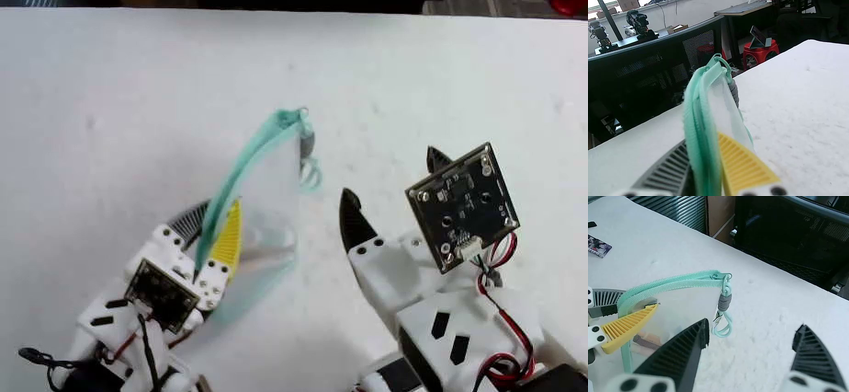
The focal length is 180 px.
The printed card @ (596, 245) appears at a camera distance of 20.1 inches.
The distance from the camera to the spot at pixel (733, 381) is 14.0 inches.
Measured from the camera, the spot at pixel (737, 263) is 22.4 inches away.
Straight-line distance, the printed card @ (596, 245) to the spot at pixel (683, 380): 22.4 inches.
